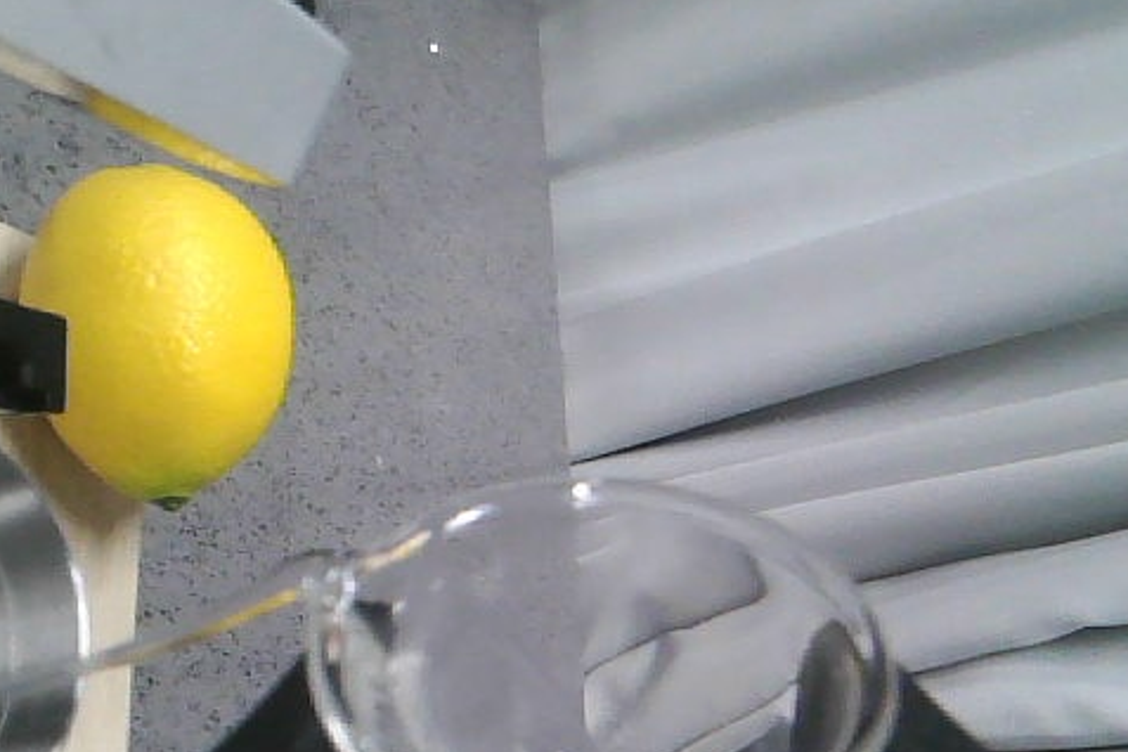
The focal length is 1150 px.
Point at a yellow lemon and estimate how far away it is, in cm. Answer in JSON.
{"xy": [164, 273], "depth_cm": 27.6}
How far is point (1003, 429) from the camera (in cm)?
56.3
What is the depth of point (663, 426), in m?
0.657
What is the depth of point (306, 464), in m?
0.427
